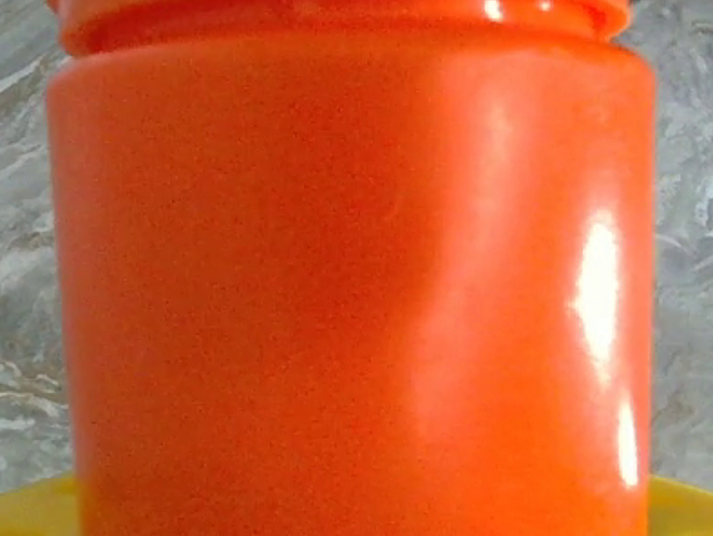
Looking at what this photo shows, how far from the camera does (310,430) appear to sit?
5.1 cm

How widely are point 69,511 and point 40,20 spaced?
0.418 meters

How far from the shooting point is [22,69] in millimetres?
400

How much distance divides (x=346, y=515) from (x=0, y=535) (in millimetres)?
39

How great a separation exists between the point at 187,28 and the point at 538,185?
0.092 ft

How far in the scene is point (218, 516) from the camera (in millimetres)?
53

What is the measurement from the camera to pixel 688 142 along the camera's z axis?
1.556 ft

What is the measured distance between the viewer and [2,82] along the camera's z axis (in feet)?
1.293

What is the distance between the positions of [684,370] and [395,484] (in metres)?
0.389

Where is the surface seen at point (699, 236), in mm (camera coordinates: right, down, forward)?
(214, -20, 440)

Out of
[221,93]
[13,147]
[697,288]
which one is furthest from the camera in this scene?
[697,288]

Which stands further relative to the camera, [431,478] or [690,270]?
[690,270]

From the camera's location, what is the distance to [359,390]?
0.050 metres

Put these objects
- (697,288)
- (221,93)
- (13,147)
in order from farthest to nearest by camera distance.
(697,288) → (13,147) → (221,93)

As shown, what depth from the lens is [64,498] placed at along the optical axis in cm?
7.6

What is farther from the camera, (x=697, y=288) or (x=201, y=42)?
(x=697, y=288)

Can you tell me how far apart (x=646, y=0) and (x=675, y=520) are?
55.3cm

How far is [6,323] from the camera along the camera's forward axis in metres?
0.336

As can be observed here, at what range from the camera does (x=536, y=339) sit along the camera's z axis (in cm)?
5.2

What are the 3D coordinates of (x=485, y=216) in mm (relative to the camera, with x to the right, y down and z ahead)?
(9, -4, 50)

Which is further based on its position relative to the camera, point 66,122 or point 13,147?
point 13,147

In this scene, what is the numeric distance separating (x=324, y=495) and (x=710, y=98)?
533mm

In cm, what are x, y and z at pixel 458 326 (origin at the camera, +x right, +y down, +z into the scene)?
(0.7, 0.4, 5.0)
